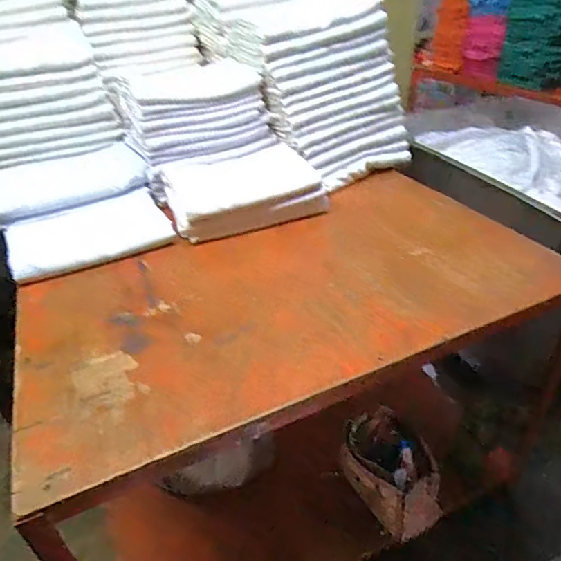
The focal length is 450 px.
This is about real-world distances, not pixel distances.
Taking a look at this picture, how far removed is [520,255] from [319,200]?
50.5 cm

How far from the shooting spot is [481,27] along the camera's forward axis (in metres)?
2.087

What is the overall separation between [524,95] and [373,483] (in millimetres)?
1846

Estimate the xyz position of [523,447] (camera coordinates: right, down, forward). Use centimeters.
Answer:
(66.9, 46.2, 125.0)

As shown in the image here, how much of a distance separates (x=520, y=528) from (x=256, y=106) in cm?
158.3

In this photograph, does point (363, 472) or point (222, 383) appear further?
point (363, 472)

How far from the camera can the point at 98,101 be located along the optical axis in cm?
130.9

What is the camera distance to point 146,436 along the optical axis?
2.248ft

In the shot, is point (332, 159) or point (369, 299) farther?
point (332, 159)

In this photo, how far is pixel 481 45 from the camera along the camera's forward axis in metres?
2.114

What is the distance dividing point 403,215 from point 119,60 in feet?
3.194

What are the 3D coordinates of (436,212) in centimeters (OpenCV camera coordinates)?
(41.9, -18.2, 121.7)

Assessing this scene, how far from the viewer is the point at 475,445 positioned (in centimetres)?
128.6

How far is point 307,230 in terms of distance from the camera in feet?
3.664

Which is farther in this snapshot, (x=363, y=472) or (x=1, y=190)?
(x=1, y=190)

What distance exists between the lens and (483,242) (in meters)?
1.104

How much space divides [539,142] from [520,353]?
894 mm

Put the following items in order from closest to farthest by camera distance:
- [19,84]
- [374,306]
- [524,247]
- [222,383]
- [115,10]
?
[222,383]
[374,306]
[524,247]
[19,84]
[115,10]

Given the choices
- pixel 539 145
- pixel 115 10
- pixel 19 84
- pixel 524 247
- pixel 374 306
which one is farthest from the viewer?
pixel 539 145

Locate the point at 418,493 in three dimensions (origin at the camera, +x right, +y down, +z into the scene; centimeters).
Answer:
(33.4, 51.4, 109.3)

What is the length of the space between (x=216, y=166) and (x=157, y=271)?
1.271ft

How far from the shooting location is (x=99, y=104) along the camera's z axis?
131.0cm

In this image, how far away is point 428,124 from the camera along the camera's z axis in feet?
6.467
